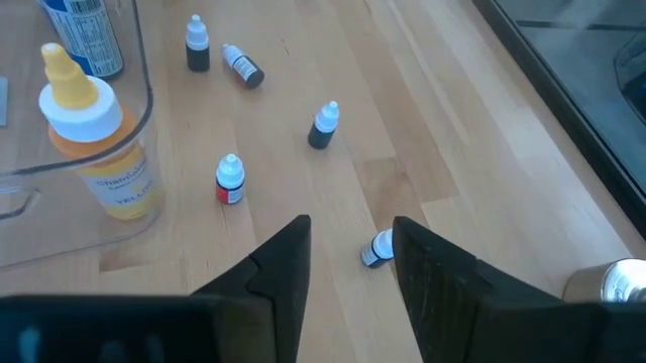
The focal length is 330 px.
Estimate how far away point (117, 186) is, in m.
0.17
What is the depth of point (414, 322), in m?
0.09
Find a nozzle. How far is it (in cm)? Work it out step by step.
Location: (73, 87)
Edges: (52, 86), (79, 66)
Apparent size = sqrt((79 - 52)^2 + (86 - 66)^2) = 34 px
True size: about 1.3 cm
Distance from the camera = focal length * true size / apparent size = 330 * 1.3 / 34 = 12.6 cm
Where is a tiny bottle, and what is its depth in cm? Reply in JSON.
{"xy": [247, 70], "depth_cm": 28.3}
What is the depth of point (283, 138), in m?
0.28
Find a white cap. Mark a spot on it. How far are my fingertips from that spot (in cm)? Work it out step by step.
Where the fingertips would meet: pixel (354, 236), depth: about 10.9 cm
White cap: pixel (229, 174), depth: about 20.8 cm
Ahead = object depth - fingertip depth = 20.8 - 10.9 = 9.9 cm
Right of the fingertips: about -7.0 cm
Down from the fingertips: about -2.2 cm
Distance = sqrt(ahead^2 + right^2 + down^2) = sqrt(9.9^2 + (-7.0)^2 + (-2.2)^2) = 12.3 cm
